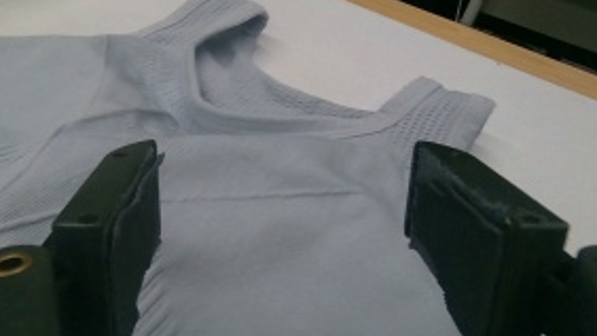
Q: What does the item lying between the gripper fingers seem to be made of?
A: Soft knitted fabric
Q: From the camera, how far is point (405, 263), in millimeters?
A: 202 mm
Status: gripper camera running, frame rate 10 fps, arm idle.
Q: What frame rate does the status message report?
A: 10 fps
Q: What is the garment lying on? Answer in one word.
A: Table
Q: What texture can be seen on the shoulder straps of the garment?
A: Small mesh-like dimples
Q: Range to the fabric at (9, 102), in millimeters?
A: 200 mm
Q: how far away is point (413, 62) from the camera in this shot
Use millimeters.
A: 362 mm
Q: which is deeper point (7, 66) or point (439, 110)
A: point (439, 110)
